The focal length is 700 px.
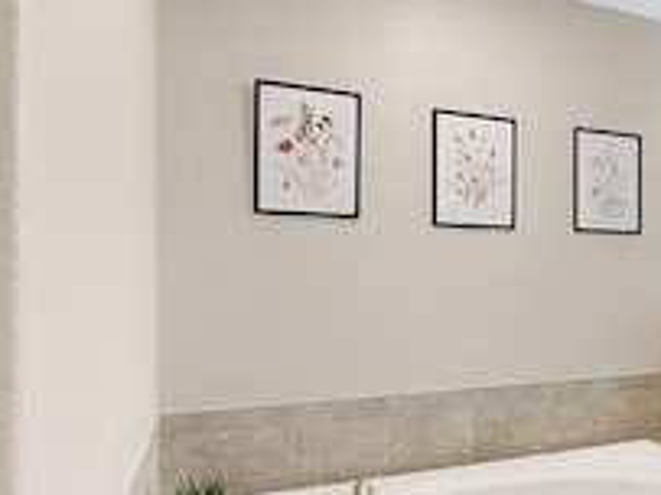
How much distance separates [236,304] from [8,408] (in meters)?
1.69

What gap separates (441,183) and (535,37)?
72cm

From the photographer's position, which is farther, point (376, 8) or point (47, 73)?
point (376, 8)

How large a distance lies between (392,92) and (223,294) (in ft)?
2.92

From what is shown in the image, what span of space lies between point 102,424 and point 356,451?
1319 mm

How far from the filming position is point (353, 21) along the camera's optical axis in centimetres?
261

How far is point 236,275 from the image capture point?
2.53 metres

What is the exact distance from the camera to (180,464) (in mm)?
2462

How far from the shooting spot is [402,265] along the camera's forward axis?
103 inches

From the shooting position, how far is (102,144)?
55.0 inches

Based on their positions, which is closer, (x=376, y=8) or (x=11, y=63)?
(x=11, y=63)

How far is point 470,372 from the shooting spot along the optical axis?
261cm

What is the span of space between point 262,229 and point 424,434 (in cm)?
90

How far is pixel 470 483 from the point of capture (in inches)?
91.8

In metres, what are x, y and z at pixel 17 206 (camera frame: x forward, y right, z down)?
(0.84, -0.27, -0.04)

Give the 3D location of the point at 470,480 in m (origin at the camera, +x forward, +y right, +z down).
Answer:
(2.36, 0.49, 0.80)

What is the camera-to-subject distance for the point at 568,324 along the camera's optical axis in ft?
8.77

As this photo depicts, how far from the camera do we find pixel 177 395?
248cm

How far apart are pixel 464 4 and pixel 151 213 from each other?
4.30 feet

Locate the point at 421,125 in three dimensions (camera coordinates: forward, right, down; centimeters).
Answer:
(262, 37, -44)

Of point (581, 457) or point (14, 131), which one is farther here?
point (581, 457)
